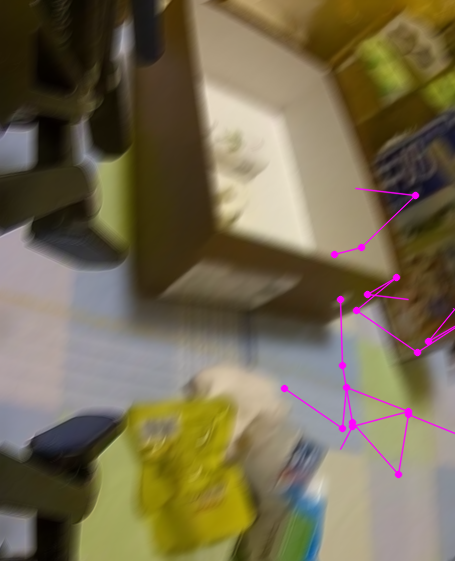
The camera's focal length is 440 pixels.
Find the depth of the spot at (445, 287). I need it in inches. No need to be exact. roughly 21 inches
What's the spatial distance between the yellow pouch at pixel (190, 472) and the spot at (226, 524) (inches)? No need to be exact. roughly 2 inches
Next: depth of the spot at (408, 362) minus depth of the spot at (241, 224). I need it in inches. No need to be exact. roughly 5 inches
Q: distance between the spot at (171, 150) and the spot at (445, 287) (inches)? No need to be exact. roughly 15 inches
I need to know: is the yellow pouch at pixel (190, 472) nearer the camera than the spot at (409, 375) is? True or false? true
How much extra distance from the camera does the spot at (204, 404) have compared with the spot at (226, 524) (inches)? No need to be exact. roughly 2 inches
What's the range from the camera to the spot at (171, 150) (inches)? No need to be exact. roughly 14 inches
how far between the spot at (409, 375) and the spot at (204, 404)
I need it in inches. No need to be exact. roughly 16 inches
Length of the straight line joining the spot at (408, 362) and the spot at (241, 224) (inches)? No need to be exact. roughly 13 inches
